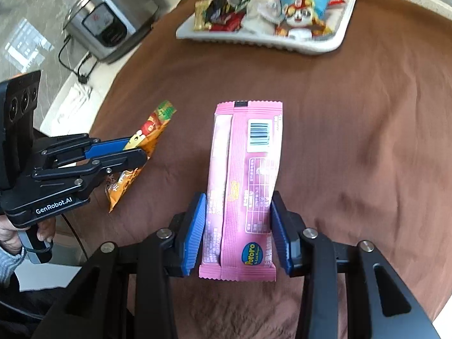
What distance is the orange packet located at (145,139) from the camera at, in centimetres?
approx. 16.9 cm

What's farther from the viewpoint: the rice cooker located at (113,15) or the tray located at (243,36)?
the rice cooker

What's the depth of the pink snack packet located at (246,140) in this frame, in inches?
approx. 4.9 in

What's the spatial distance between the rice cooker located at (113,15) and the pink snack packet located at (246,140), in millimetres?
approx. 460 mm

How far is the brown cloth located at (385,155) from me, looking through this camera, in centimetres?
approx. 13.3 cm

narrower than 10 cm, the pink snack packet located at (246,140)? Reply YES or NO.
YES

